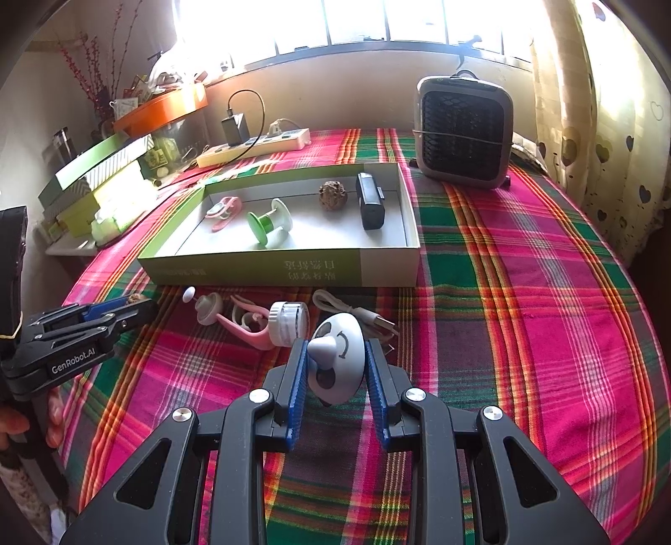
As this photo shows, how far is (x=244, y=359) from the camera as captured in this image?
0.152 meters

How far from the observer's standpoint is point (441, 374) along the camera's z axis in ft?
0.425

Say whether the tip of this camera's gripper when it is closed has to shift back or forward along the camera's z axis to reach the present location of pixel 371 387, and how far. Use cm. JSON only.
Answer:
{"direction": "back", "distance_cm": 3.4}

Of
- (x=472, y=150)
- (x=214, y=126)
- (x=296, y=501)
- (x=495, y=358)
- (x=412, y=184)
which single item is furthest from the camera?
(x=214, y=126)

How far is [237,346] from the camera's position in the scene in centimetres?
16.0

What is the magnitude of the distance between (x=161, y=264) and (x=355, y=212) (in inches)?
7.41

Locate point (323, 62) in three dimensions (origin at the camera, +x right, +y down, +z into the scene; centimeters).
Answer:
(-2.4, -51.7, 44.8)

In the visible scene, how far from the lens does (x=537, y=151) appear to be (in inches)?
11.91

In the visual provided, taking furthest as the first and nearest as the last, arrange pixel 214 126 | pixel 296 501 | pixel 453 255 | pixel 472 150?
pixel 214 126
pixel 472 150
pixel 453 255
pixel 296 501

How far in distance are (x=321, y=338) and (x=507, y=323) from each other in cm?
12.5

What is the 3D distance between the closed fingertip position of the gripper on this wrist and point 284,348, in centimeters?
4.2

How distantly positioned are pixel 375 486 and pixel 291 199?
0.277 m

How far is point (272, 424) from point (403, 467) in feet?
0.247

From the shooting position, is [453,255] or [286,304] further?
[453,255]

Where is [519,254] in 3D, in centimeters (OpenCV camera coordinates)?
(16.2, -2.3, 18.2)

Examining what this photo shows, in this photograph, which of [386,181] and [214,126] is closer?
[386,181]

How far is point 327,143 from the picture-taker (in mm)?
444

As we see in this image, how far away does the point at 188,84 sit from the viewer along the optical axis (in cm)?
42.9

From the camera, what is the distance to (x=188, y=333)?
172 mm

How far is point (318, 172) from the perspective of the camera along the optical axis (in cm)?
26.3

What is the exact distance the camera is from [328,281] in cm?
17.9

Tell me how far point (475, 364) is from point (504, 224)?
16.0 cm

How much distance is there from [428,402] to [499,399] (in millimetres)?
77

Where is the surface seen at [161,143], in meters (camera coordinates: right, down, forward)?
(-0.439, -0.351, 0.479)

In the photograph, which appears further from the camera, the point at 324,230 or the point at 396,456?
the point at 324,230

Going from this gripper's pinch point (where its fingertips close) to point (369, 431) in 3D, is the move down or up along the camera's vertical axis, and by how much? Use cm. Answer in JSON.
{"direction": "down", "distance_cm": 4.0}

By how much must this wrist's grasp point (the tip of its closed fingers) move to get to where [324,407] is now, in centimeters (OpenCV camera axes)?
(-0.6, 3.1, -0.2)
